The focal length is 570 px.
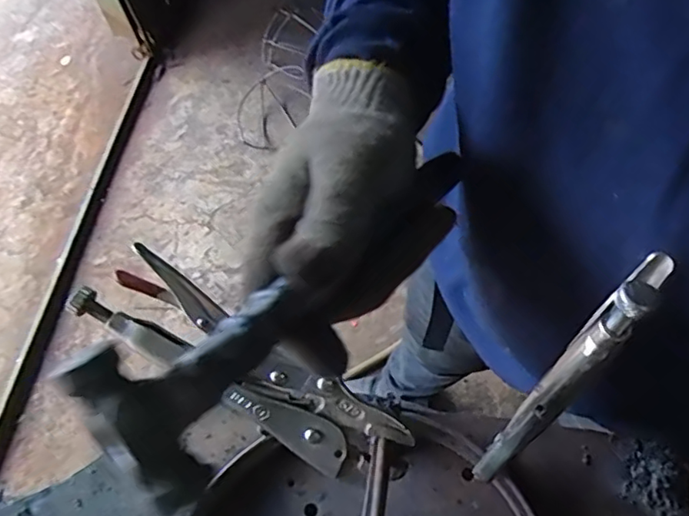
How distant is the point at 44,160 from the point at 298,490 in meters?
1.55

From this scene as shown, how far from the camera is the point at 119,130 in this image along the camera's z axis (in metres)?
1.63

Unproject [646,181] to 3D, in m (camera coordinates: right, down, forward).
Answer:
(0.120, -0.030, 0.223)

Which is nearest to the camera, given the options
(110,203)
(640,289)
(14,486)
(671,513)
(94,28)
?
(640,289)

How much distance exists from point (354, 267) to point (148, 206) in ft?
4.43

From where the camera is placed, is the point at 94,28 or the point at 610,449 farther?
the point at 94,28

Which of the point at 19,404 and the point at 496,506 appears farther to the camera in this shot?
the point at 19,404

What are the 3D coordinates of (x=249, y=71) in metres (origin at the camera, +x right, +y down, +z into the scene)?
(-0.278, -0.550, 1.702)

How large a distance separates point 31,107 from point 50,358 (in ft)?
2.72

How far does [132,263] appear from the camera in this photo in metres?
1.38

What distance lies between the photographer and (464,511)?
0.34m

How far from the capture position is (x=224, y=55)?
1745 mm

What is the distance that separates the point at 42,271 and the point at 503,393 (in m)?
1.14

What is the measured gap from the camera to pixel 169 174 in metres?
1.53

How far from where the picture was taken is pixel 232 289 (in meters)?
1.36

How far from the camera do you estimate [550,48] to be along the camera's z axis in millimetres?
215

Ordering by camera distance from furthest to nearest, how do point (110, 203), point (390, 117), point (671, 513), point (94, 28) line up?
point (94, 28) > point (110, 203) > point (671, 513) > point (390, 117)

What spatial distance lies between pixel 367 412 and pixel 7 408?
123.1 cm

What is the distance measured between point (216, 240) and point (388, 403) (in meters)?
1.13

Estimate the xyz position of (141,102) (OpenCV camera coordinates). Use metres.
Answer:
(-0.573, -0.441, 1.655)

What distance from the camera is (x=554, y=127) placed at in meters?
0.24

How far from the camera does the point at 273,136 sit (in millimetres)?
1622

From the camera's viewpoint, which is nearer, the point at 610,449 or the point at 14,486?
the point at 610,449
